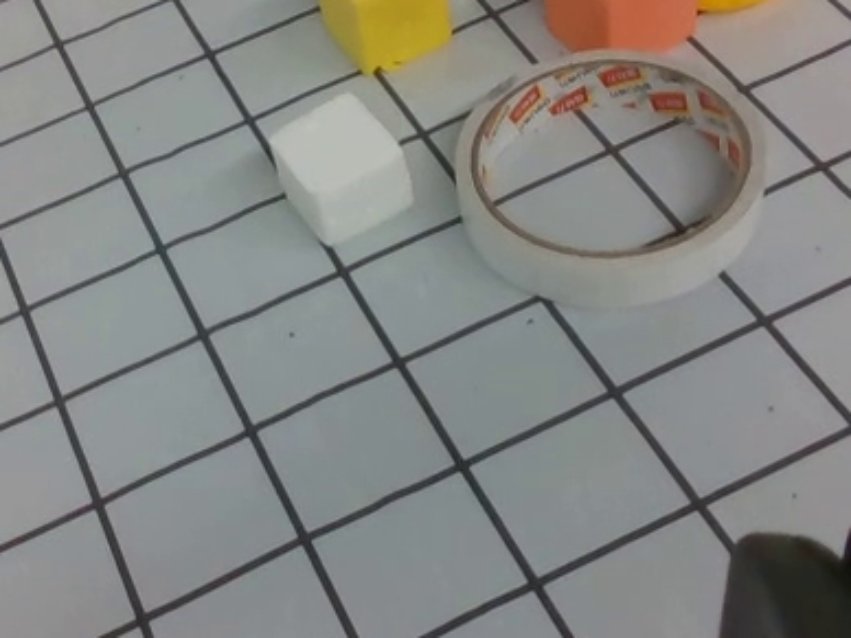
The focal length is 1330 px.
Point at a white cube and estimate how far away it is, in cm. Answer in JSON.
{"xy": [343, 169], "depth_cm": 41.1}
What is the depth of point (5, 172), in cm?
47.4
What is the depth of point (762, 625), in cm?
10.4
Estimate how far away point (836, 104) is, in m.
0.431
